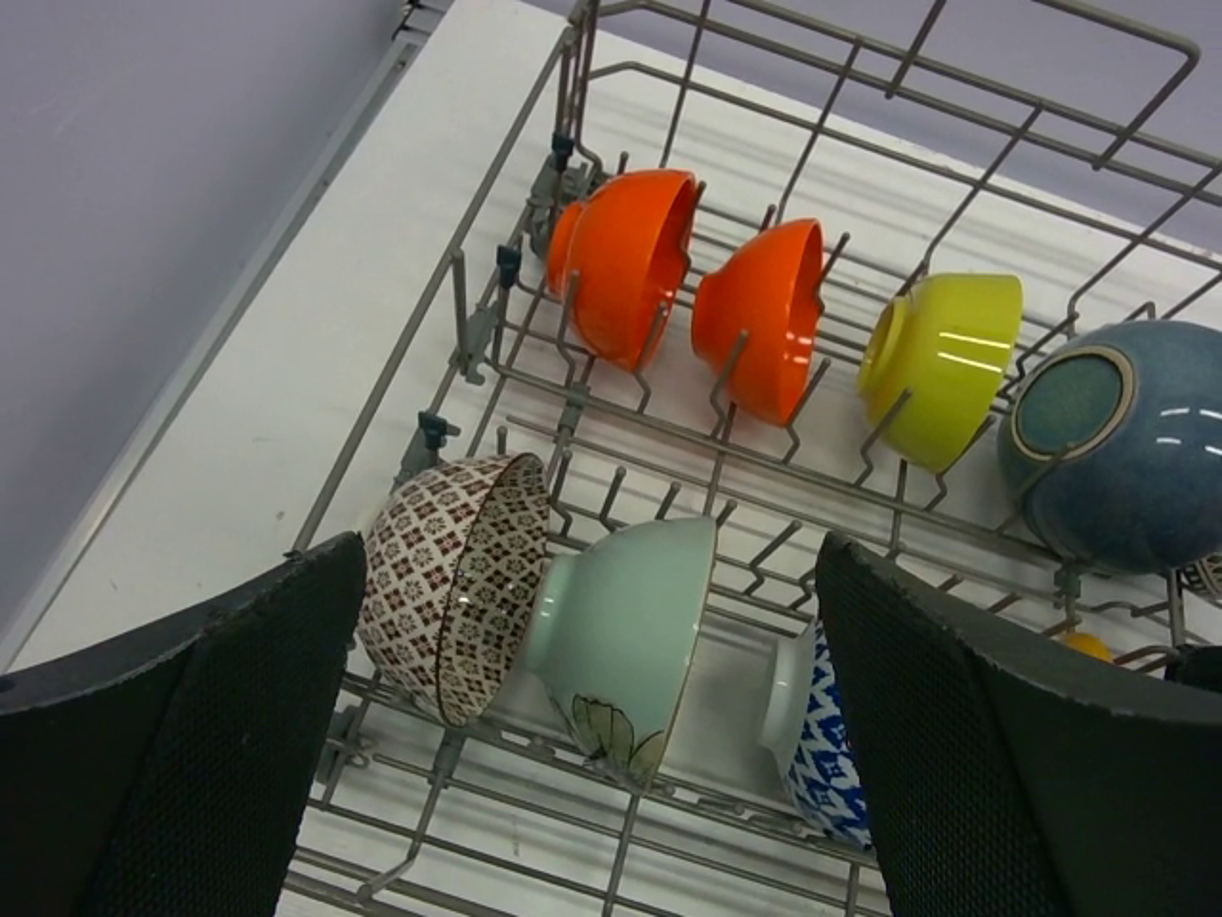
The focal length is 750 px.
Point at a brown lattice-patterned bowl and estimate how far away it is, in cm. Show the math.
Position in the image: (449, 583)
Endpoints: (410, 700), (486, 457)
Size in the image = sqrt((486 - 410)**2 + (700 - 457)**2) = 255 px
Real size ~ 9.6 cm
Distance = focal length * real size / size in the image = 750 * 9.6 / 255 = 28.2 cm
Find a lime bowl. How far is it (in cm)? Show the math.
Position in the image: (940, 365)
Endpoints: (895, 451), (974, 273)
Size in the image = sqrt((974 - 895)**2 + (451 - 273)**2) = 195 px
Real size ~ 10.1 cm
Distance = focal length * real size / size in the image = 750 * 10.1 / 195 = 38.8 cm
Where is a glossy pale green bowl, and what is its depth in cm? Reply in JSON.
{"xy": [631, 640], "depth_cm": 27.7}
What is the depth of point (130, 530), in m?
0.397
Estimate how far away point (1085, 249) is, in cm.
57.5
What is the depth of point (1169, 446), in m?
0.348
